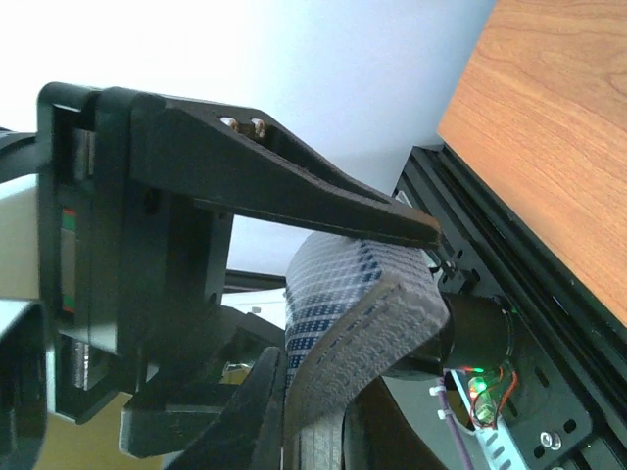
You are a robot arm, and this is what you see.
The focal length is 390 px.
Q1. The spot at pixel (456, 103) is less than 11in from camera, true? Yes or no?
A1. No

Q2. The spot at pixel (492, 137) is less than 20in from camera, true? Yes or no?
A2. Yes

Q3. The spot at pixel (307, 20) is less than 28in from camera, true? Yes or no?
A3. Yes

